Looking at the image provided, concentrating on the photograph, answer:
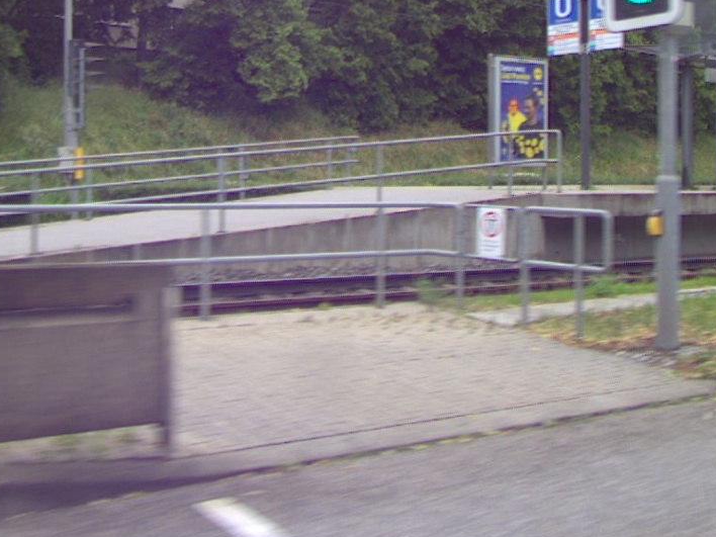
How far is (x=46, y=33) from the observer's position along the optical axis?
40804mm

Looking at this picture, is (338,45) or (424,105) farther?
(424,105)

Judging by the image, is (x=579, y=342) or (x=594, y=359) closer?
(x=594, y=359)

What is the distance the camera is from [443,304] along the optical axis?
9162 millimetres

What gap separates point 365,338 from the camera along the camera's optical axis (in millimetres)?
7513

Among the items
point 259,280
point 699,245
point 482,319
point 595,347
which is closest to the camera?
point 595,347

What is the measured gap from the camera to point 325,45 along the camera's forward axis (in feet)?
126

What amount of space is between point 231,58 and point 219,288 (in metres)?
28.1

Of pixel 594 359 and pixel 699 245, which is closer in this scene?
pixel 594 359

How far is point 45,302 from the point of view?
4.41 m

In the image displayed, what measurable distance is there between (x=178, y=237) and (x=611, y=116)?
44771 mm

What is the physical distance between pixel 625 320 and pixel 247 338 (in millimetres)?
3240

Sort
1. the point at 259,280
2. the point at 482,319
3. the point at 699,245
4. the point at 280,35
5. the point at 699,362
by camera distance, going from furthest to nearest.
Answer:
1. the point at 280,35
2. the point at 699,245
3. the point at 259,280
4. the point at 482,319
5. the point at 699,362

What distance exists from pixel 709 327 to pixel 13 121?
85.3ft

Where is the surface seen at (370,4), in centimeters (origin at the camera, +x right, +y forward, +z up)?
(50, 4138, 1065)

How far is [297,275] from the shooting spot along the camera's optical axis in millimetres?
11534

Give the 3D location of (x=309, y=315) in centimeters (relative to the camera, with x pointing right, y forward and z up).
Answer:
(-41, 828, -36)

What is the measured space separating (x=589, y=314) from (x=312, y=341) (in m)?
2.60

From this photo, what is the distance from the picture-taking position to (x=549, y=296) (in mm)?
9843

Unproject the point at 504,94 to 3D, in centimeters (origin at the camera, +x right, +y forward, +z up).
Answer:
(257, 1799, 300)

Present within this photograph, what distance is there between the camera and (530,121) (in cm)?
1842

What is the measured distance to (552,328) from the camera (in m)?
8.35

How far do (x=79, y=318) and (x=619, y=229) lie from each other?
13.7 metres
